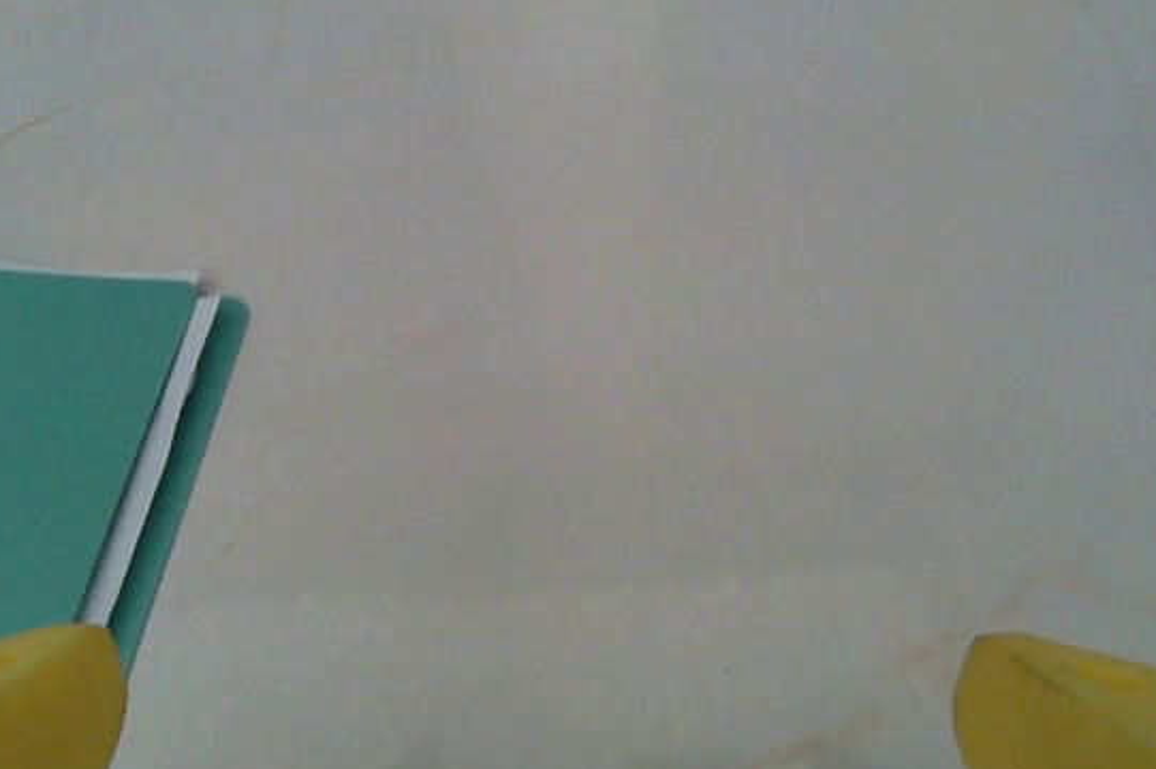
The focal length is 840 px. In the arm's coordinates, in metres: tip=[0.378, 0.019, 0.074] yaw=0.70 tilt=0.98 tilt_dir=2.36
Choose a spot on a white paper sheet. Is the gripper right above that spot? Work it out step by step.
White paper sheet: pixel (150, 458)
Going straight down, the gripper lands at: (578, 729)
Error right in the picture ~ -0.090 m
Error up in the picture ~ 0.054 m
Picture right, in the arm's axes = (cos(yaw), sin(yaw)) = (cos(0.70), sin(0.70)) = (0.765, 0.644)
Picture up, in the arm's axes = (-sin(yaw), cos(yaw)) = (-0.644, 0.765)
Move = error right * picture right + error up * picture up = -0.090 * (0.765, 0.644) + 0.054 * (-0.644, 0.765) = (-0.104, -0.017) m
Target = tip + move = (0.378, 0.019) + (-0.104, -0.017) = (0.274, 0.002) m
Distance to move = sqrt((-0.104)**2 + (-0.017)**2) = 0.105 m
Lined up (within 0.02 m)? 0.105 >= 0.02, so no
